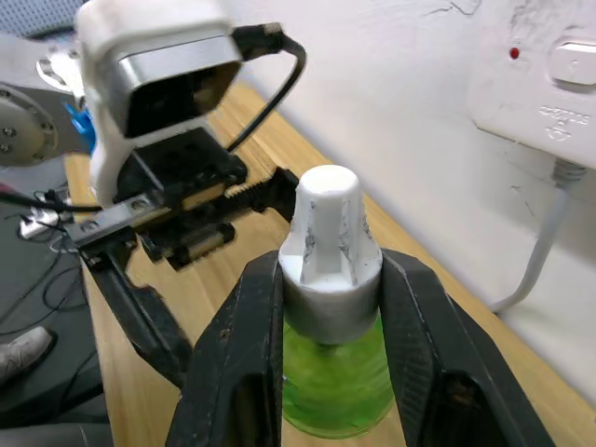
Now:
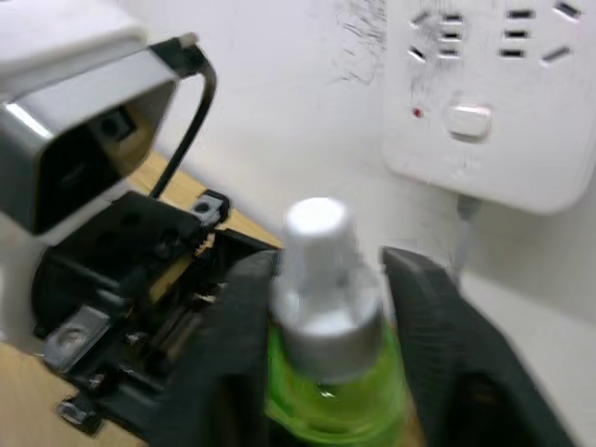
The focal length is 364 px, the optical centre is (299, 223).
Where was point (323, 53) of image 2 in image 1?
out of view
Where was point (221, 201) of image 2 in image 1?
moved
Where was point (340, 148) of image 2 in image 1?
[429, 92]
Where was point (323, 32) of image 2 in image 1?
out of view
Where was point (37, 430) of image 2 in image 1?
hidden
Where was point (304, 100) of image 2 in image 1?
[395, 34]
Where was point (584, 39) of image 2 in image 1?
out of view
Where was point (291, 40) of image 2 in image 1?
out of view
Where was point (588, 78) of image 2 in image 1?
out of view
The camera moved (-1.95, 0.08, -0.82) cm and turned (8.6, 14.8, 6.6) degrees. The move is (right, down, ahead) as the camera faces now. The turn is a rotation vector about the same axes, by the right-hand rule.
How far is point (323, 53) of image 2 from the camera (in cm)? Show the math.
Same point in image 1: out of view, so can't triangulate
Estimated depth ≈ 27.1 cm
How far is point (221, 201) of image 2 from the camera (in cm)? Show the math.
Same point in image 1: it moved, so can't triangulate
Estimated depth ≈ 15.6 cm
